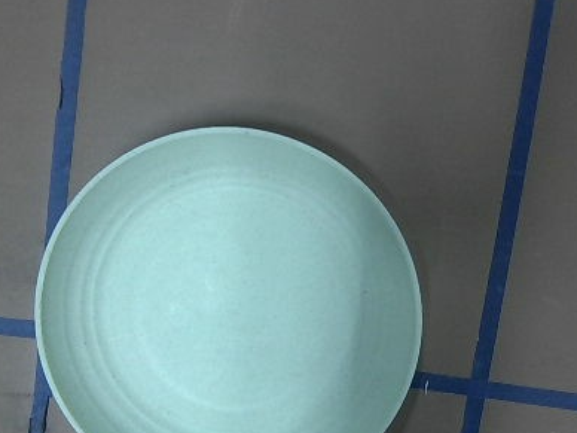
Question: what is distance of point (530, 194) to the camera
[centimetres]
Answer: 36.8 centimetres.

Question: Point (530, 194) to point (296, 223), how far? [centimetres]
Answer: 12.9 centimetres.

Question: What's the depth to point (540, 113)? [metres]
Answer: 0.364 metres.

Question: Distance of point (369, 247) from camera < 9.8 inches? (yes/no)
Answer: No.

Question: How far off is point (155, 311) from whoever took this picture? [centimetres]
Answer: 38.6 centimetres.

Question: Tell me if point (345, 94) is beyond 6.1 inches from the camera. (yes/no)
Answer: Yes.

